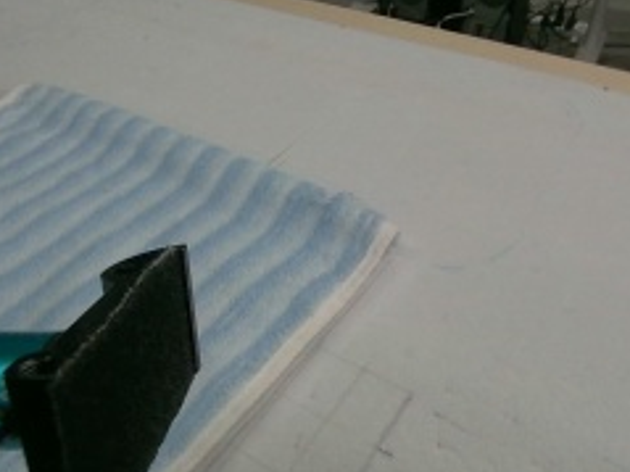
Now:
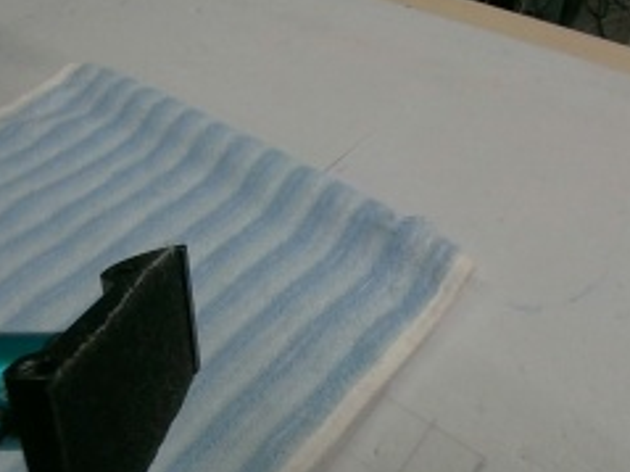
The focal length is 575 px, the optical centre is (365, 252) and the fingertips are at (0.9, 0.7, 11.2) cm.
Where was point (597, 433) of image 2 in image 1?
[514, 366]
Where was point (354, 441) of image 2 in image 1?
[292, 385]
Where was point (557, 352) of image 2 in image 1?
[478, 301]
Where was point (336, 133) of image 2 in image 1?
[274, 130]
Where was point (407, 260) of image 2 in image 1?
[339, 231]
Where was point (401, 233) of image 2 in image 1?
[332, 207]
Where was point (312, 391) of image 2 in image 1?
[251, 344]
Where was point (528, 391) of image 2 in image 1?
[451, 335]
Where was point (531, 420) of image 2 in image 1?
[454, 359]
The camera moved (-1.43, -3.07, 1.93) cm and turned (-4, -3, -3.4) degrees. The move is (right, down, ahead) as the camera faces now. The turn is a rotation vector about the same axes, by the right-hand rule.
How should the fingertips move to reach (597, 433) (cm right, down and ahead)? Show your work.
Match in image 1: (514, 366)
Lens distortion: small
With the camera's turn undone = (514, 366) rotated by (4, 3, 3.4) degrees = (539, 336)
Disparity in y = 336 − 433 = -97 px
Pixels from centre = 336 − 252 = 84 px
Depth = (focal length × move down − pixels from centre × move ahead) ÷ disparity = (575 × (-3.07) − 84 × 1.93) ÷ (-97) = (-1765.25 − 162.12) ÷ (-97) = -1927.37 ÷ (-97) = 19.9 cm
Right of the camera = (x − centre x) × depth ÷ focal length = (597 − 365) × 19.9 ÷ 575 = 8.0 cm
Down from the camera = (y − centre y) × depth ÷ focal length = (433 − 252) × 19.9 ÷ 575 = 6.3 cm
From the fingertips = (right, down, depth) − fingertips = (8.0, 6.3, 19.9) − (0.9, 0.7, 11.2) = (7.1, 5.6, 8.7) cm
Between the fingers? no
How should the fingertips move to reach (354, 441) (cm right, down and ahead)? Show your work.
Match in image 1: (292, 385)
Lens distortion: small
With the camera's turn undone = (292, 385) rotated by (4, 3, 3.4) degrees = (317, 339)
Disparity in y = 339 − 441 = -102 px
Pixels from centre = 339 − 252 = 87 px
Depth = (focal length × move down − pixels from centre × move ahead) ÷ disparity = (575 × (-3.07) − 87 × 1.93) ÷ (-102) = (-1765.25 − 167.91) ÷ (-102) = -1933.16 ÷ (-102) = 19.0 cm
Right of the camera = (x − centre x) × depth ÷ focal length = (354 − 365) × 19.0 ÷ 575 = -0.4 cm
Down from the camera = (y − centre y) × depth ÷ focal length = (441 − 252) × 19.0 ÷ 575 = 6.2 cm
From the fingertips = (right, down, depth) − fingertips = (-0.4, 6.2, 19.0) − (0.9, 0.7, 11.2) = (-1.3, 5.5, 7.8) cm
Between the fingers? no
